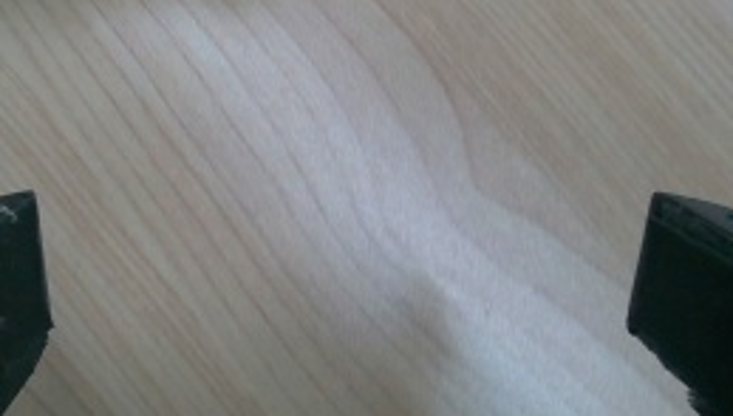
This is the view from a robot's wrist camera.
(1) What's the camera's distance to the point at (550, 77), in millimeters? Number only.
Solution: 166
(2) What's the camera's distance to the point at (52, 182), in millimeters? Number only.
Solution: 139
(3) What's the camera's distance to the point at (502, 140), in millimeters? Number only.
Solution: 160
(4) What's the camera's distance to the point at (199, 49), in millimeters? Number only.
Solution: 151
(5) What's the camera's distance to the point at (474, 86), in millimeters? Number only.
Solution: 162
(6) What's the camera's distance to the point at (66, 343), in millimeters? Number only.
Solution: 133
